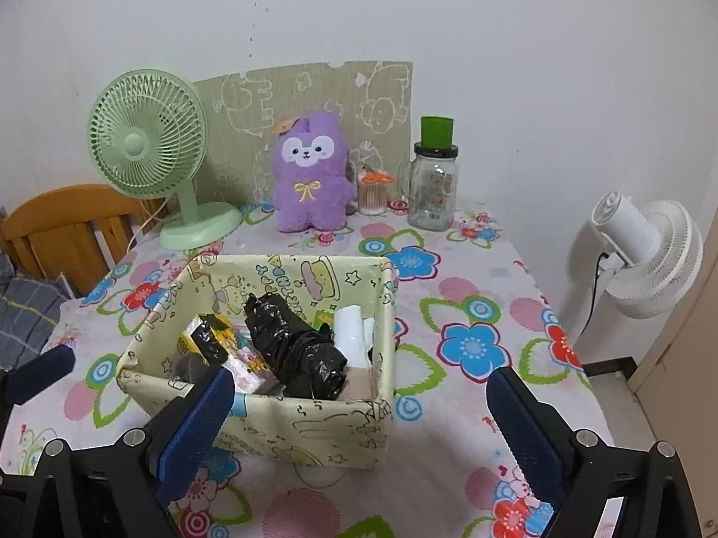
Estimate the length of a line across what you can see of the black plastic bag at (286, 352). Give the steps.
Actual size ≈ 4.3 cm
Edge pixels: (270, 367), (313, 328)
Size in pixels = sqrt((313 - 270)^2 + (367 - 328)^2) = 58 px
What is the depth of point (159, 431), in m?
0.068
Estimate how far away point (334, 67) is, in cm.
50.3
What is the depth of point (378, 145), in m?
0.591
